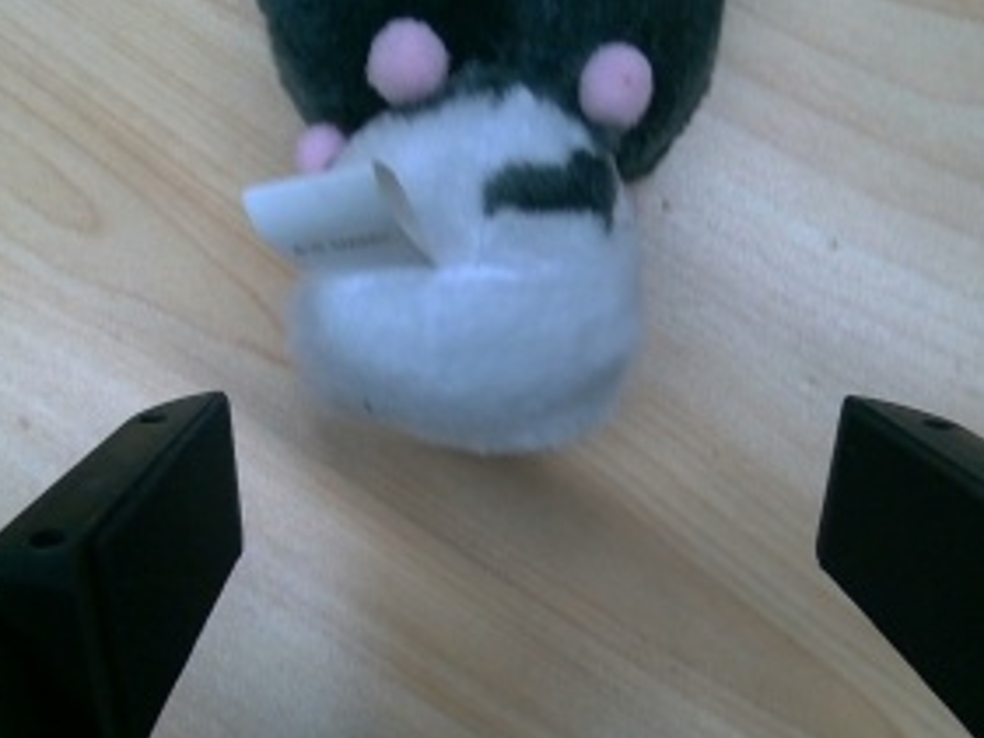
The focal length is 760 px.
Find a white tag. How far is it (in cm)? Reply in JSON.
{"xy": [334, 218], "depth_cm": 8.3}
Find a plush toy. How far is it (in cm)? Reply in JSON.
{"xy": [520, 92], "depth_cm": 9.9}
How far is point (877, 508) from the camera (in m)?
0.090
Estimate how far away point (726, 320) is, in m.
0.145
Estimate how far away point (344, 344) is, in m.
0.097
